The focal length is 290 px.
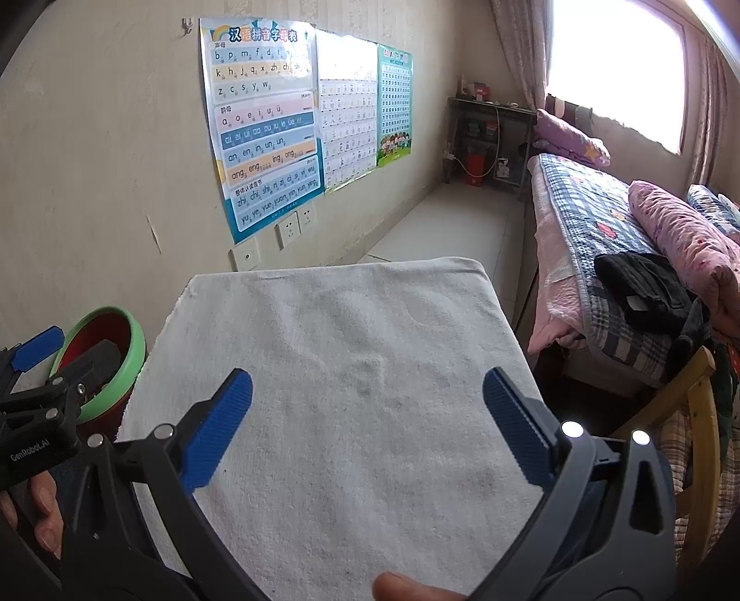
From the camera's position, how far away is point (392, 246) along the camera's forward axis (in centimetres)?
139.5

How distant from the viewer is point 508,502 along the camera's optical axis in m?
0.194

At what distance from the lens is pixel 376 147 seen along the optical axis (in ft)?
3.721

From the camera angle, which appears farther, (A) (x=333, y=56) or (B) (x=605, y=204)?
(B) (x=605, y=204)

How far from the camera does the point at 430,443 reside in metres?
0.257

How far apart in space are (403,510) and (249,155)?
75.4 centimetres

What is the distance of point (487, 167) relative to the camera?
79.89 inches

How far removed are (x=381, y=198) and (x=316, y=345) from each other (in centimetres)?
110.9

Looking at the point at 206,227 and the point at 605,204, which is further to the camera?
the point at 605,204

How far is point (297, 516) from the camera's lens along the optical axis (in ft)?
0.643

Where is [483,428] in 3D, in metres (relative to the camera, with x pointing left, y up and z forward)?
(-0.124, -0.150, 0.264)

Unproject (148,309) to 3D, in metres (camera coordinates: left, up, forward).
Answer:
(0.486, -0.044, 0.491)

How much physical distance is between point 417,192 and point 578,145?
1239mm

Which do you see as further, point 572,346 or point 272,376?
point 572,346

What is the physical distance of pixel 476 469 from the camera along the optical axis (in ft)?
0.750

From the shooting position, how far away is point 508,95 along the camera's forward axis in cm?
175.5

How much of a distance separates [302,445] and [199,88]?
2.204 ft

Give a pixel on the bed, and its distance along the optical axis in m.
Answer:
(597, 230), 0.536 m

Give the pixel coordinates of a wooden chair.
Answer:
(693,416)
